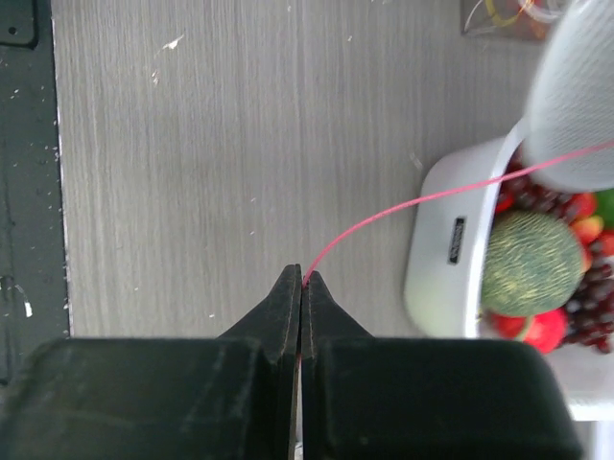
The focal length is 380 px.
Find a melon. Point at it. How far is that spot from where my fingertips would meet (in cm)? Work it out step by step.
Where the fingertips would meet: at (301, 275), depth ≈ 14.9 cm
Melon: at (531, 275), depth ≈ 36.7 cm
Ahead = object depth - fingertip depth = 36.7 - 14.9 = 21.8 cm
Right of the fingertips ≈ 22.3 cm
Down from the fingertips ≈ 2.7 cm
Straight-line distance = √(ahead² + right² + down²) = √(21.8² + 22.3² + 2.7²) = 31.3 cm
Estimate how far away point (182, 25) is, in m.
0.359
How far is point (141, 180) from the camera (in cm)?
35.7
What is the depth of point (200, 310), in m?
0.383
